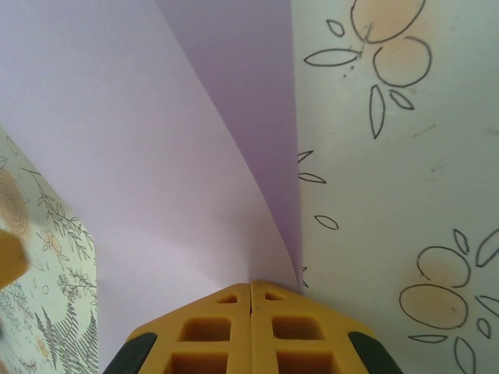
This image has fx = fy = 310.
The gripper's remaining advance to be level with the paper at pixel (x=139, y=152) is 2.8 centimeters.
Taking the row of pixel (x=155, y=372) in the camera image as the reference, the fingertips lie above it.
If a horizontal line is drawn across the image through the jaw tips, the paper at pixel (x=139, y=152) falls above it.
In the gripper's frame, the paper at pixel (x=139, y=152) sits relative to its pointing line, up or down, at 3.7 centimeters up.
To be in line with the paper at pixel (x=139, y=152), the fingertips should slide 3.8 centimeters to the left.
